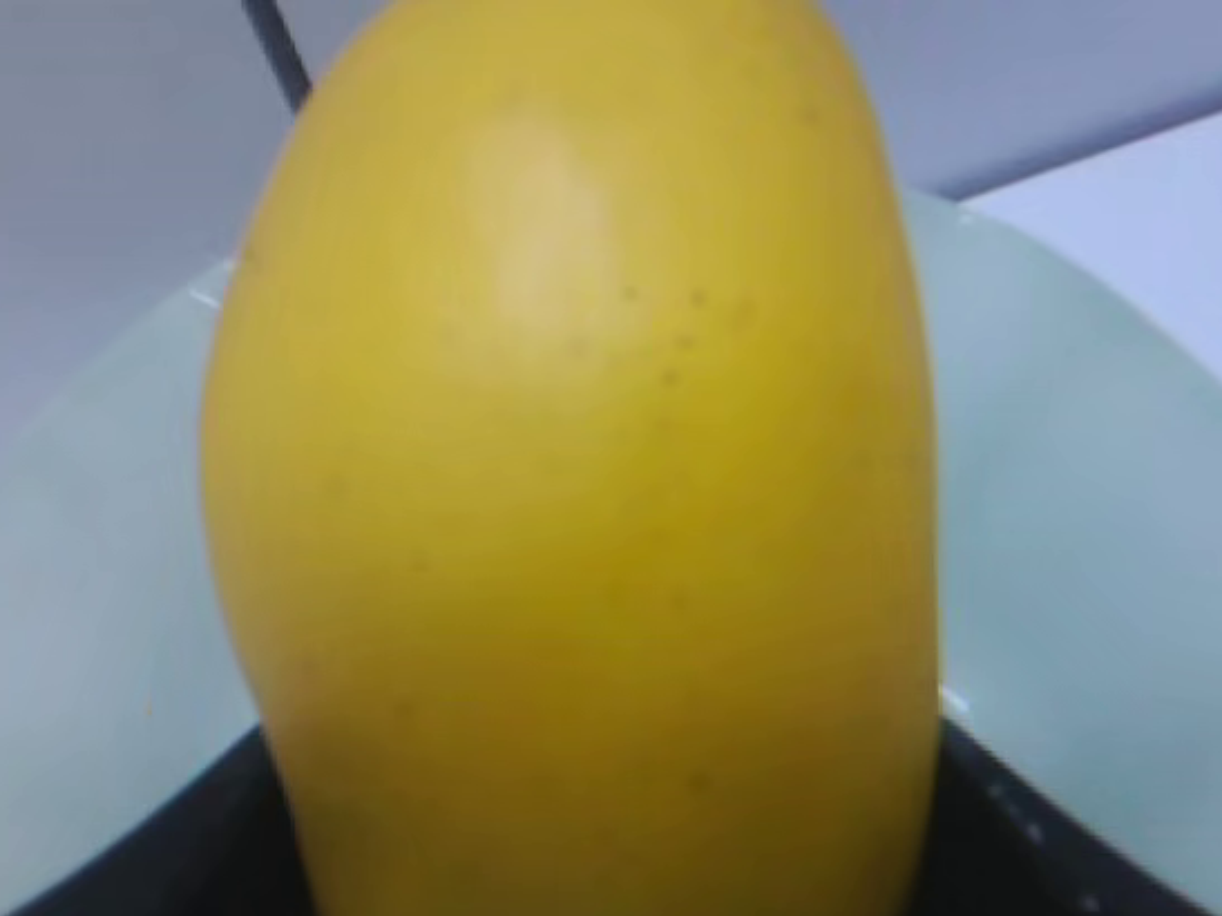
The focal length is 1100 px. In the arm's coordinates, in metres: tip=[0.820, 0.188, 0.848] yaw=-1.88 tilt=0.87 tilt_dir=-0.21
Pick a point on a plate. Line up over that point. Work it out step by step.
Plate: at (52, 675)
Where the gripper would land: (606, 818)
Error right in the image ≈ -0.087 m
Error up in the image ≈ 0.029 m
Image right, in the arm's axes = (cos(yaw), sin(yaw)) = (cos(-1.88), sin(-1.88)) = (-0.304, -0.953)
Image up, in the arm's axes = (-sin(yaw), cos(yaw)) = (0.953, -0.304)
Move = error right * image right + error up * image up = -0.087 * (-0.304, -0.953) + 0.029 * (0.953, -0.304) = (0.054, 0.074) m
Goal = tip + move = (0.820, 0.188) + (0.054, 0.074) = (0.874, 0.262) m
Length of the move = sqrt(0.054^2 + 0.074^2) = 0.092 m
Lined up to begin with (within 0.02 m)? 0.092 >= 0.02, so no
